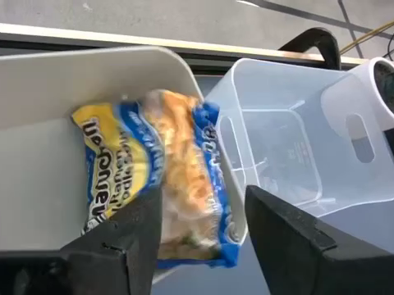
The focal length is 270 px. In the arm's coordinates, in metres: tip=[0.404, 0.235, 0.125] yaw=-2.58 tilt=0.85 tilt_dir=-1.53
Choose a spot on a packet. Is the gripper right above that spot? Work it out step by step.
Packet: pixel (157, 177)
Spot straight below the gripper: (119, 221)
Offset right in the picture ≈ 0.002 m
Offset up in the picture ≈ 0.020 m
Picture right, in the arm's axes = (cos(yaw), sin(yaw)) = (cos(-2.58), sin(-2.58)) = (-0.846, -0.533)
Picture up, in the arm's axes = (-sin(yaw), cos(yaw)) = (0.533, -0.846)
Move = offset right · picture right + offset up · picture up = 0.002 · (-0.846, -0.533) + 0.020 · (0.533, -0.846) = (0.009, -0.018) m
New position = tip + move = (0.404, 0.235) + (0.009, -0.018) = (0.413, 0.217) m
Length of the move = √(0.009² + (-0.018)²) = 0.02012 m
Lined up (within 0.02 m)? 0.02012 ≥ 0.02, so no
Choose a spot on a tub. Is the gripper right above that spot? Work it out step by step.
Tub: pixel (13, 106)
Spot straight below the gripper: (119, 221)
Offset right in the picture ≈ -0.082 m
Offset up in the picture ≈ 0.065 m
Picture right, in the arm's axes = (cos(yaw), sin(yaw)) = (cos(-2.58), sin(-2.58)) = (-0.846, -0.533)
Picture up, in the arm's axes = (-sin(yaw), cos(yaw)) = (0.533, -0.846)
Move = offset right · picture right + offset up · picture up = -0.082 · (-0.846, -0.533) + 0.065 · (0.533, -0.846) = (0.104, -0.011) m
New position = tip + move = (0.404, 0.235) + (0.104, -0.011) = (0.508, 0.224) m
Length of the move = √(0.104² + (-0.011)²) = 0.105 m
Lined up (within 0.02 m)? 0.105 ≥ 0.02, so no
